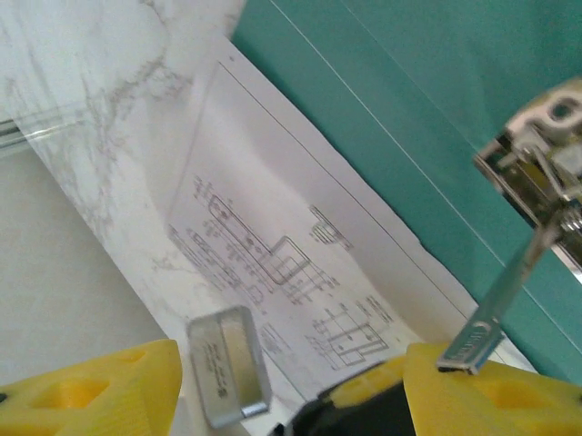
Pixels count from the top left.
Is the small metal plate located at (227, 362) positioned to the left or right of the gripper in this frame? Answer in JSON. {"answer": "left"}
Forward distance along the gripper's axis, fingertips to the small metal plate located at (227, 362) in centimetres? Answer in JSON. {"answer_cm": 3.4}
